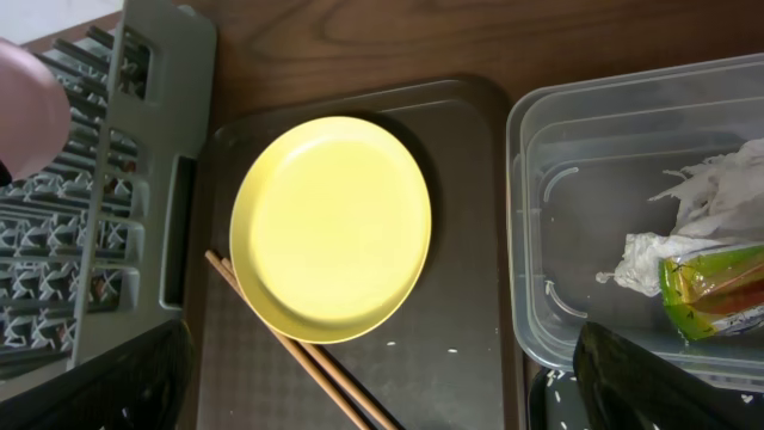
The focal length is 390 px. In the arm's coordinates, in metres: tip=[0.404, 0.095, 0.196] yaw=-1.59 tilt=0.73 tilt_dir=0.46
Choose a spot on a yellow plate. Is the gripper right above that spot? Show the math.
Yellow plate: pixel (330, 220)
Spot straight below the gripper: (485, 315)
Offset right in the picture: about -0.126 m
Offset up in the picture: about 0.076 m
Picture right, in the arm's axes = (cos(yaw), sin(yaw)) = (cos(-1.59), sin(-1.59)) = (-0.019, -1.000)
Picture up, in the arm's axes = (-sin(yaw), cos(yaw)) = (1.000, -0.019)
Move = offset right * picture right + offset up * picture up = -0.126 * (-0.019, -1.000) + 0.076 * (1.000, -0.019) = (0.078, 0.125) m
Goal = tip + move = (0.404, 0.095) + (0.078, 0.125) = (0.482, 0.220) m
Length of the move = sqrt(0.078^2 + 0.125^2) = 0.147 m
Lined up (within 0.02 m)? 0.147 >= 0.02, so no
